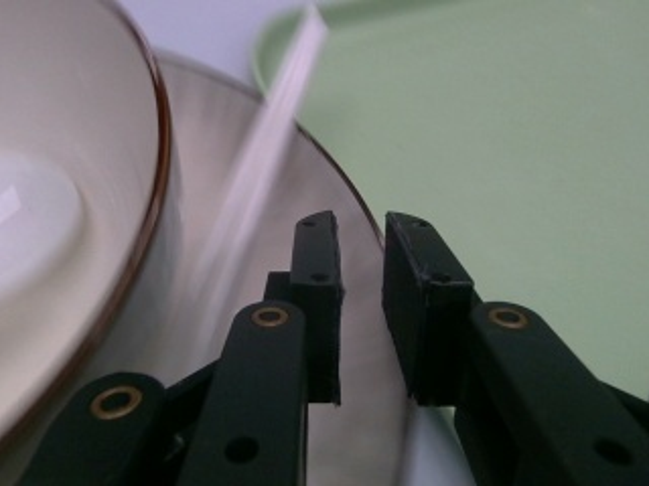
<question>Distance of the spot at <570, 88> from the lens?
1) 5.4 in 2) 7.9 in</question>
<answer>2) 7.9 in</answer>
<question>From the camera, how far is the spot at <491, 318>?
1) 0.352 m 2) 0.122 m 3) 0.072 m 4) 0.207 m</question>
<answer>3) 0.072 m</answer>
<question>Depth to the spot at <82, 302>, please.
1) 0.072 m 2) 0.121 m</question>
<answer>2) 0.121 m</answer>
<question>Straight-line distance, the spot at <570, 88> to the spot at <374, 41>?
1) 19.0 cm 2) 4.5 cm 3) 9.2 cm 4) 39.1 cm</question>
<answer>3) 9.2 cm</answer>
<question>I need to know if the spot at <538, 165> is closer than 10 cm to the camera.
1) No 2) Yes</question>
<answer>1) No</answer>
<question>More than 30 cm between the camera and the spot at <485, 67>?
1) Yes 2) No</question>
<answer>2) No</answer>
